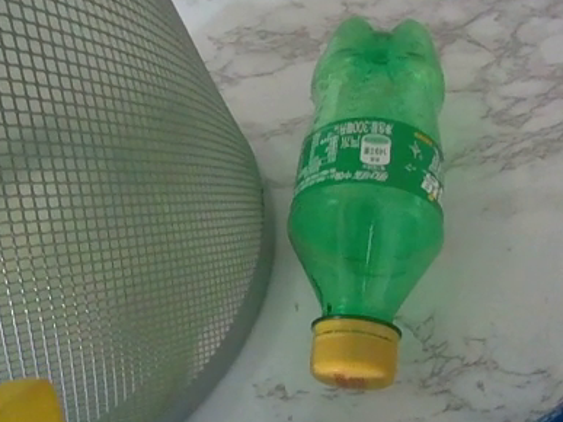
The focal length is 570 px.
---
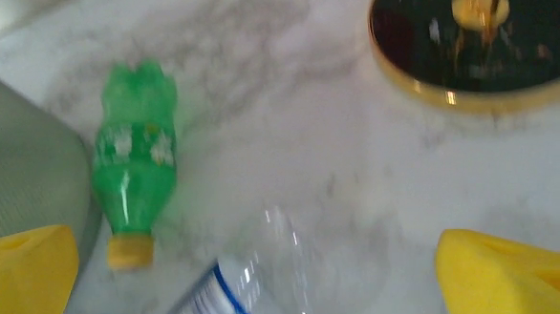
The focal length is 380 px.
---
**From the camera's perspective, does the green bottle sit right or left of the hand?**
Left

